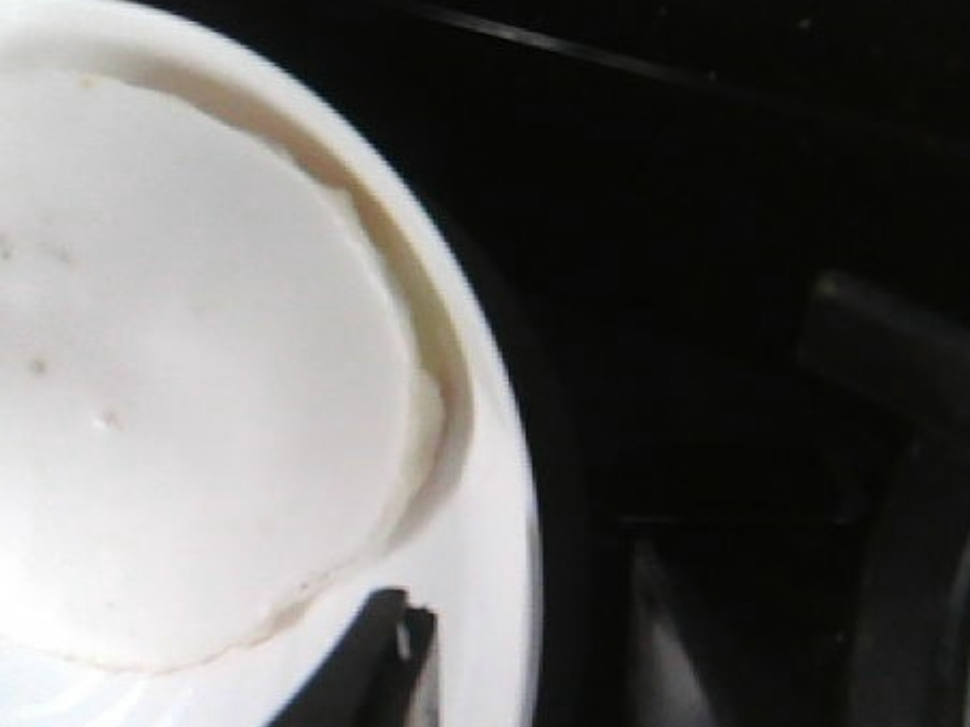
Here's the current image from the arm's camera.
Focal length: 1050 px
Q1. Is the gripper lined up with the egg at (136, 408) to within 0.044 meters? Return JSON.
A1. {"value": false}

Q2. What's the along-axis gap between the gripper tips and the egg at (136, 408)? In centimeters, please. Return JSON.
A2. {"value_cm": 5.4}

